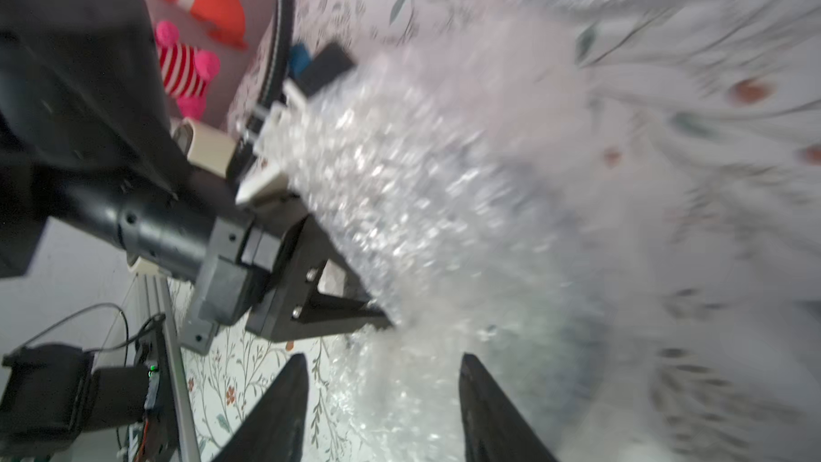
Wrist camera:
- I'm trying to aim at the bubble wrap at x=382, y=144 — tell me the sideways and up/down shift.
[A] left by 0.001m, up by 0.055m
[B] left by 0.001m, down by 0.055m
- A
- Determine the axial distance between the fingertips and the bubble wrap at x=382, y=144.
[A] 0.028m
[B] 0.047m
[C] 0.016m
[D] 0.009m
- B
